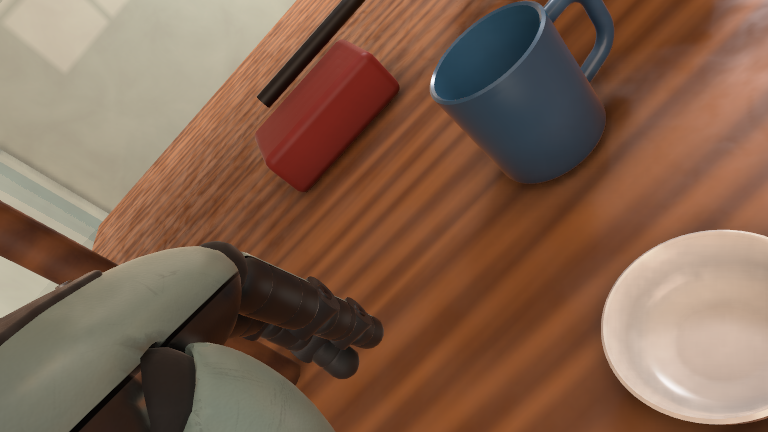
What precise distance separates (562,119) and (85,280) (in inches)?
10.86

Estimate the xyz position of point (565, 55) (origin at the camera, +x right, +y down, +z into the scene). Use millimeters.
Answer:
(103, -91, 300)

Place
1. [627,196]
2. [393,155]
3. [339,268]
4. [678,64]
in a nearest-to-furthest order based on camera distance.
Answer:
[627,196], [678,64], [339,268], [393,155]

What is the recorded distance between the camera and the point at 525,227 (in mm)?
330

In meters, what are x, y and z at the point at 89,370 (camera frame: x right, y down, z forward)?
(-0.035, 0.019, 0.063)

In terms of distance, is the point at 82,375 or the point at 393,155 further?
the point at 393,155

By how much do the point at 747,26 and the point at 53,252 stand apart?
41.6cm

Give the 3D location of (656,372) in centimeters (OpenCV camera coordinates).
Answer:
(11.3, 6.5, 21.9)

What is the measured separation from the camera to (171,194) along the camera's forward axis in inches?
38.55

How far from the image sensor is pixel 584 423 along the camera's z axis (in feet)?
0.78

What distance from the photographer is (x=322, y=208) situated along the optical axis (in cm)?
53.3

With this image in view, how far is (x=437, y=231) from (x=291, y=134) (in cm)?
22.7

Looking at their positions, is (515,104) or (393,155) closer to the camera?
(515,104)

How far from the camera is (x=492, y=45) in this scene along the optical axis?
1.144ft

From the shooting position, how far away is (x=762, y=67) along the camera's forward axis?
28.0 cm

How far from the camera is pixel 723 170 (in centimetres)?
26.2

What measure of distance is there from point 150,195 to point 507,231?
0.94 metres

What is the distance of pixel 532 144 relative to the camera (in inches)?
12.31

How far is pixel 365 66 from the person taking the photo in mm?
534

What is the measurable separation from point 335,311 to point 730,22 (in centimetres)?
30.7

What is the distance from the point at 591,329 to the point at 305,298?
0.577 ft

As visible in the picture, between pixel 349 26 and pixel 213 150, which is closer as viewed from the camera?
pixel 349 26

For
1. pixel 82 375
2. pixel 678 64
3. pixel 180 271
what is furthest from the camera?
pixel 678 64
